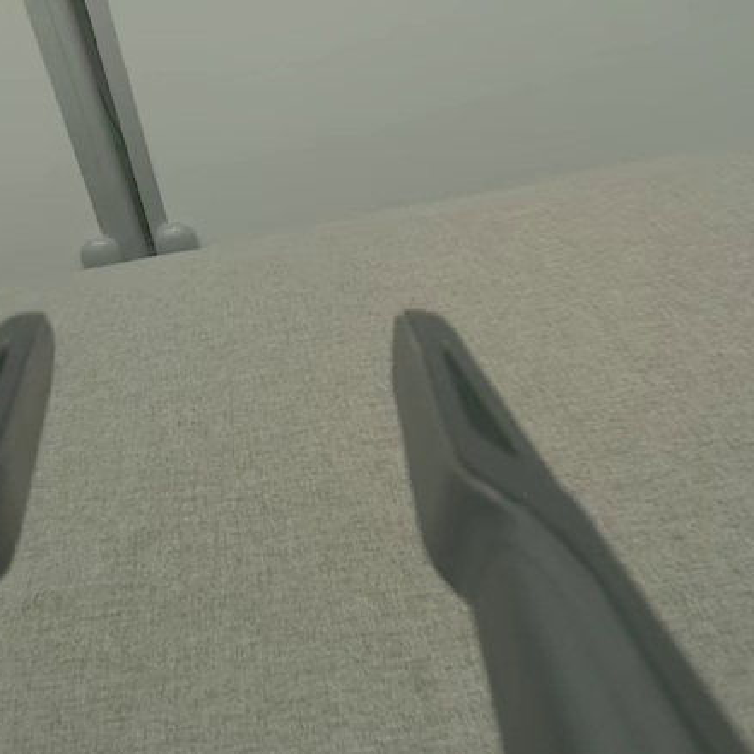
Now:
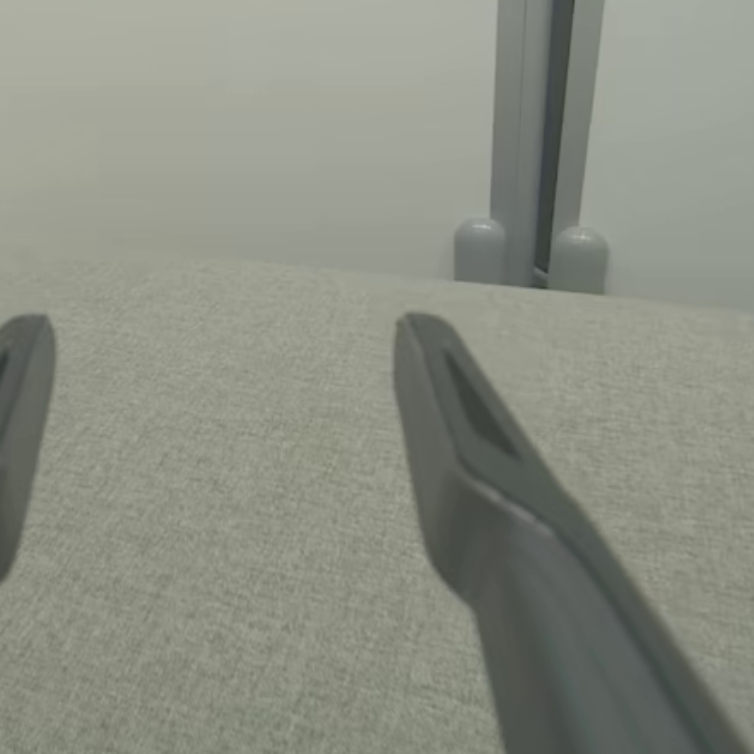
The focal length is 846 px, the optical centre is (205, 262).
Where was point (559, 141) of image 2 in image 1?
[133, 161]
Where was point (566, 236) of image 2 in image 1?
[162, 233]
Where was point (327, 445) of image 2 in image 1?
out of view
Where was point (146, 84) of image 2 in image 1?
out of view
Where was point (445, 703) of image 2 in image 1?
out of view
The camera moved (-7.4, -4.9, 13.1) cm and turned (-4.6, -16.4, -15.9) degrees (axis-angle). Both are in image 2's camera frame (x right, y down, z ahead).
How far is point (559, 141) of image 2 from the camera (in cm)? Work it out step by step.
In image 1: (133, 161)
Lens distortion: small
With the camera's turn undone = (133, 161) rotated by (4.6, 16.4, 15.9) degrees = (417, 107)
Shift in x = 417 − 559 = -142 px
Pixels from centre = 417 − 205 = 212 px
Depth = (focal length × move right − pixels from centre × move ahead) ÷ shift = (846 × (-7.4) − 212 × 13.1) ÷ (-142) = (-6260.4 − 2777.2) ÷ (-142) = -9037.6 ÷ (-142) = 63.6 cm
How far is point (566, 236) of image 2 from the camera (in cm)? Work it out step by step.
In image 1: (162, 233)
Lens distortion: small
With the camera's turn undone = (162, 233) rotated by (4.6, 16.4, 15.9) degrees = (425, 187)
Shift in x = 425 − 566 = -141 px
Pixels from centre = 425 − 205 = 220 px
Depth = (focal length × move right − pixels from centre × move ahead) ÷ shift = (846 × (-7.4) − 220 × 13.1) ÷ (-141) = (-6260.4 − 2882) ÷ (-141) = -9142.4 ÷ (-141) = 64.8 cm
